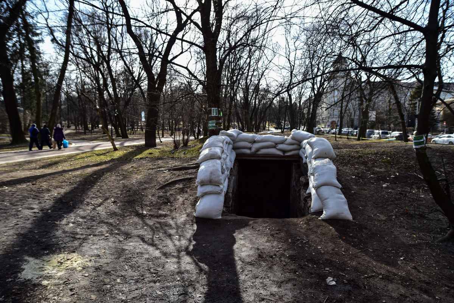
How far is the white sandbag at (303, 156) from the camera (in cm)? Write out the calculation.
Edge pixels: (300, 148), (305, 163)
Physical span ≈ 35.0 cm
Span in pixels = √((305 - 300)² + (163 - 148)²) = 16 px
Focal length ≈ 240 px
Distance from the camera = focal length · physical span / span in pixels = 240 · 35.0 / 16 = 525.0 cm
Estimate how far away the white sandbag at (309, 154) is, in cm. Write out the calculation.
Edge pixels: (307, 143), (310, 161)
Physical span ≈ 35.1 cm
Span in pixels = √((310 - 307)² + (161 - 143)²) = 18 px
Distance from the camera = focal length · physical span / span in pixels = 240 · 35.1 / 18 = 468.0 cm
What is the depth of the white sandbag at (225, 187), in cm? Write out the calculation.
Edge pixels: (226, 178), (224, 195)
Physical span ≈ 34.3 cm
Span in pixels = √((226 - 224)² + (195 - 178)²) = 17 px
Distance from the camera = focal length · physical span / span in pixels = 240 · 34.3 / 17 = 484.2 cm
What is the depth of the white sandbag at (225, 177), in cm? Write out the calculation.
Edge pixels: (229, 170), (222, 182)
Physical span ≈ 27.8 cm
Span in pixels = √((229 - 222)² + (182 - 170)²) = 14 px
Distance from the camera = focal length · physical span / span in pixels = 240 · 27.8 / 14 = 476.6 cm
